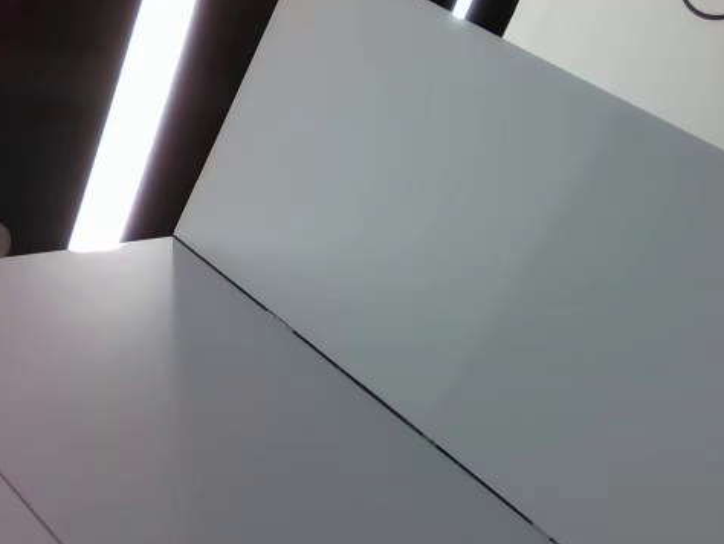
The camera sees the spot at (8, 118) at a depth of 333.6 cm.
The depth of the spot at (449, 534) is 87.5 cm.
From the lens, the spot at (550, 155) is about 91.8 cm away.
